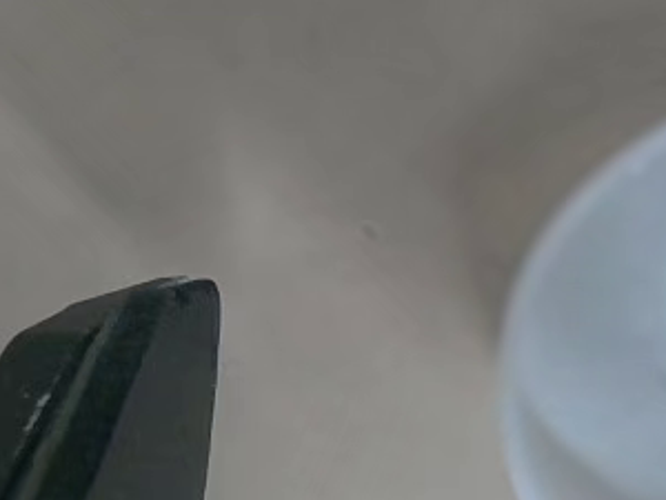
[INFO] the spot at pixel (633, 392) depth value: 11 centimetres
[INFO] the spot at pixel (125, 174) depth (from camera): 12 centimetres
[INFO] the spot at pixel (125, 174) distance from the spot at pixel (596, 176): 6 centimetres
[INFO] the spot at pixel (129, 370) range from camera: 8 centimetres
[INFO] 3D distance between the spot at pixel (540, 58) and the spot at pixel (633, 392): 4 centimetres
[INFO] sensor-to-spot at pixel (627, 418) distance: 11 centimetres
